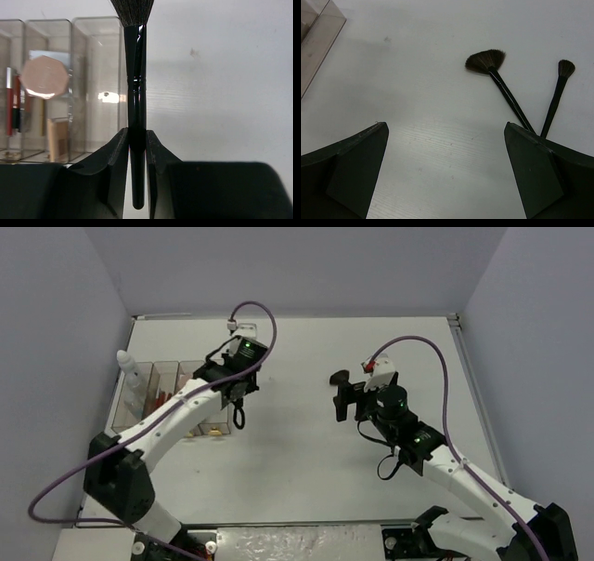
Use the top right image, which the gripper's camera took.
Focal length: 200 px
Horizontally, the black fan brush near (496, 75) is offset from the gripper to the right.
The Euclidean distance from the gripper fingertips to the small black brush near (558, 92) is 26.6 cm.
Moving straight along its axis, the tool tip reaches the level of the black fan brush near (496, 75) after 17.9 cm.
